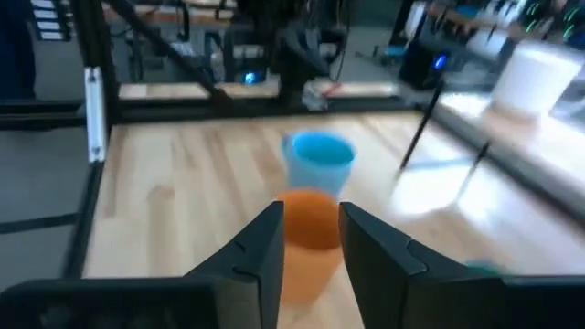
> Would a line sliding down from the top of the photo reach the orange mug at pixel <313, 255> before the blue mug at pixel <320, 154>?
no
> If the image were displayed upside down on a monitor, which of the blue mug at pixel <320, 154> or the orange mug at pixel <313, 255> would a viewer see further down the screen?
the blue mug
